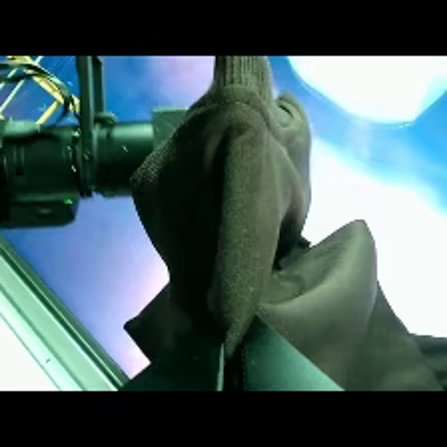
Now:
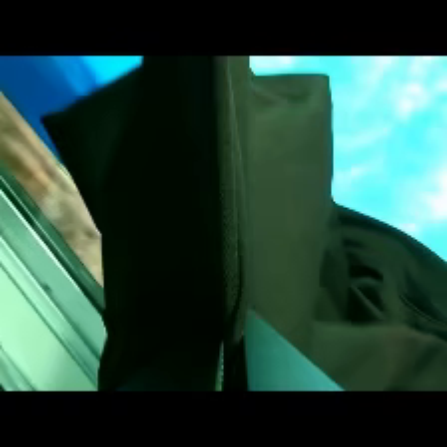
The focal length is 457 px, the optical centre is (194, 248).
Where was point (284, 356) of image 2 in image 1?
on the gripper
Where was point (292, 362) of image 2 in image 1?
on the gripper
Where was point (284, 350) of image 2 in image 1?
on the gripper
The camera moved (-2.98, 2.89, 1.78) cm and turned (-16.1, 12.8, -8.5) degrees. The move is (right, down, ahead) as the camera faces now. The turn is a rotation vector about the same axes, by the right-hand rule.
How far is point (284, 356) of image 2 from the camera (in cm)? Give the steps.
In image 1: it moves with the camera, so can't triangulate
Estimated depth ≈ 12.1 cm
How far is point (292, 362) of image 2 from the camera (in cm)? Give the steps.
In image 1: it moves with the camera, so can't triangulate
Estimated depth ≈ 11.7 cm
